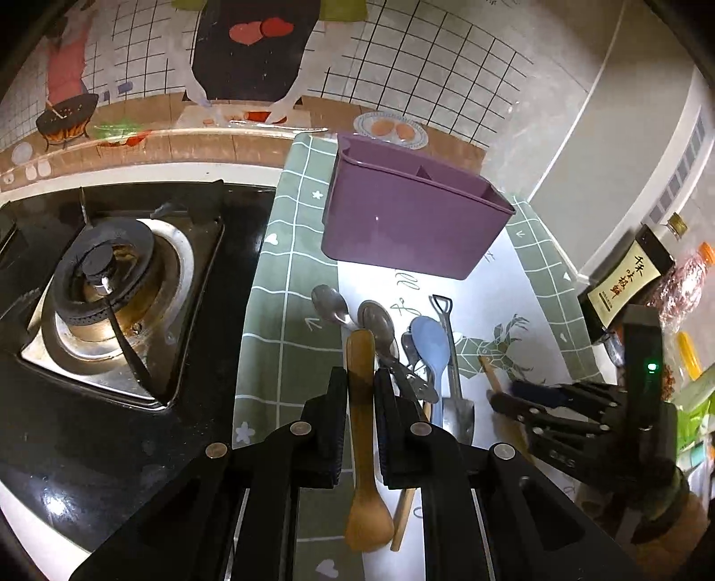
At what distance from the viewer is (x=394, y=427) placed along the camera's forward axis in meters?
0.075

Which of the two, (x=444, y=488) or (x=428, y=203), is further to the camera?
(x=428, y=203)

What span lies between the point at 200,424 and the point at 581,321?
0.484 m

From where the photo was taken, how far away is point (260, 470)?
0.054m

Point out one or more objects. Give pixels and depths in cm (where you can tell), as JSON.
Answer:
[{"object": "purple divided utensil holder", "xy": [402, 219], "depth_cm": 24.2}, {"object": "gas stove burner", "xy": [103, 286]}, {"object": "blue spoon", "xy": [430, 344], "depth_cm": 22.2}, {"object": "brown wooden spoon", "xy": [363, 447], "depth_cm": 11.2}, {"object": "small metal shovel", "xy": [456, 389], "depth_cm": 21.9}, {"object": "green checked mat", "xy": [268, 313], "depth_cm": 21.0}]

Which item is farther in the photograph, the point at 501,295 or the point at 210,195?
the point at 501,295

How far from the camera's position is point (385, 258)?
0.916 ft

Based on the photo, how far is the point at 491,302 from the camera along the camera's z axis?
0.310 metres

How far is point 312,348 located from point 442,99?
38.2 centimetres

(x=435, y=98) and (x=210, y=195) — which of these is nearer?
(x=210, y=195)

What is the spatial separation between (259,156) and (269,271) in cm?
23.0

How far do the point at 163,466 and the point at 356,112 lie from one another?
0.445m

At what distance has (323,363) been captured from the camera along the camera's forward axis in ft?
0.670

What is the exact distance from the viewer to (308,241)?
0.276 metres

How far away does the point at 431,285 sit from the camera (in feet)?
0.970

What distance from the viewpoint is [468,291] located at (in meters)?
0.308

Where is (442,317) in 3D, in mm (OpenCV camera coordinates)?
(85, 16, 269)

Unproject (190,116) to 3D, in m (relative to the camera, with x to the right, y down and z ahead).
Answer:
(-0.250, -0.276, 0.282)
